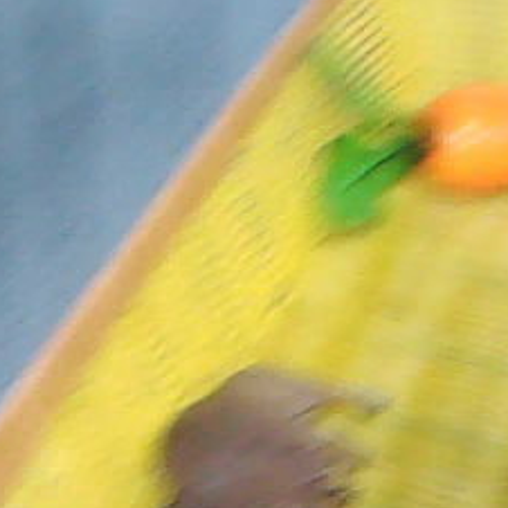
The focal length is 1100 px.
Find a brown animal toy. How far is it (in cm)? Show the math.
Pixel: (252, 468)
Edges: (164, 454), (348, 495)
Span in the image = sqrt((348 - 164)**2 + (495 - 454)**2) = 189 px
Physical span ~ 5.5 cm
Depth = focal length * physical span / span in the image = 1100 * 5.5 / 189 = 32.0 cm
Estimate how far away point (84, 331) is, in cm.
30.2
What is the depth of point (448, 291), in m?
0.426
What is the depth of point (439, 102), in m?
0.456
